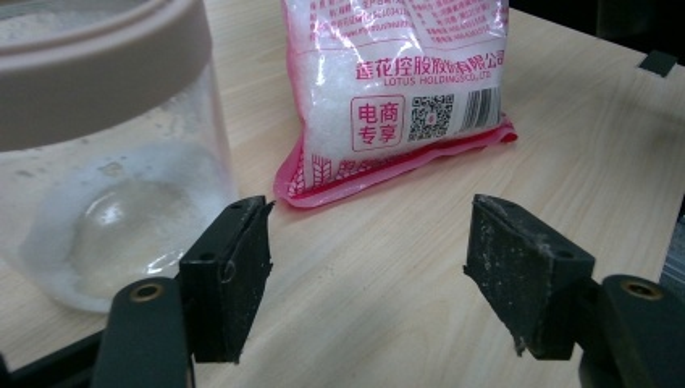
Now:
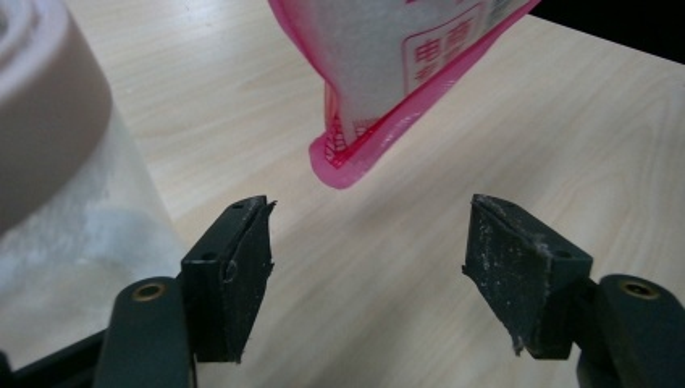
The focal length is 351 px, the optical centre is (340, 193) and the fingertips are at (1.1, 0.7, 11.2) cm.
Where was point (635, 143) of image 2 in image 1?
[589, 110]
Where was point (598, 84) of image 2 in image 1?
[562, 64]
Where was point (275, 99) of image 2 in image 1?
[276, 74]
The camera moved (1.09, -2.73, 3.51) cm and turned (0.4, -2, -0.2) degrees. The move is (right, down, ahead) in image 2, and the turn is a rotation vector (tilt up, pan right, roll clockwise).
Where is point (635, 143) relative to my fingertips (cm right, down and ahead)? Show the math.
Match in image 1: (589, 110)
Lens distortion: small
With the camera's turn undone = (589, 110) rotated by (-0.4, 2, 0.2) degrees = (608, 111)
Disparity in y = 111 − 143 = -32 px
Pixels from centre = 111 − 193 = -82 px
Depth = (focal length × move down − pixels from centre × move ahead) ÷ disparity = (351 × (-2.73) − (-82) × 3.51) ÷ (-32) = (-958.23 − (-287.82)) ÷ (-32) = -670.41 ÷ (-32) = 21.0 cm
Right of the camera ≈ 17.9 cm
Down from the camera ≈ -3.0 cm
From the fingertips = (right, down, depth) − fingertips = (17.9, -3.0, 21.0) − (1.1, 0.7, 11.2) = (16.8, -3.7, 9.8) cm
Between the fingers? no
